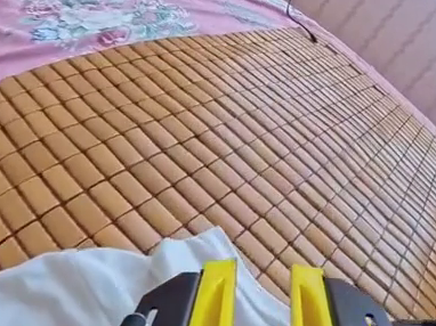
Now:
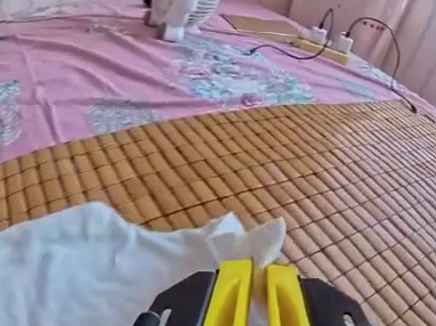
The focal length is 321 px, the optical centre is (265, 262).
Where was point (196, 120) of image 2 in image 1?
[33, 76]
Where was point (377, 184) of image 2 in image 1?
[278, 140]
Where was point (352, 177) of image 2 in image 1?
[246, 134]
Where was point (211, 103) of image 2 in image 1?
[57, 47]
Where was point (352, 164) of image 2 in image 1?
[245, 116]
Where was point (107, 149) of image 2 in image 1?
out of view
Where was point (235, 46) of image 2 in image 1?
out of view
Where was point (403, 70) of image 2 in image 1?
out of view
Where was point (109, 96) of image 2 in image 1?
out of view
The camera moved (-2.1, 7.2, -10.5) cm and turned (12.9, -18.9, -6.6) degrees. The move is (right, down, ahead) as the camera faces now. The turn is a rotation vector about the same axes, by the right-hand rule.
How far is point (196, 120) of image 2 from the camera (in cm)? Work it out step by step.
Match in image 1: (33, 76)
Lens distortion: too large to triangulate
Depth ≈ 48.7 cm
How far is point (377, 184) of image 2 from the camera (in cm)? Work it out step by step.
Match in image 1: (278, 140)
Lens distortion: too large to triangulate
Depth ≈ 50.0 cm
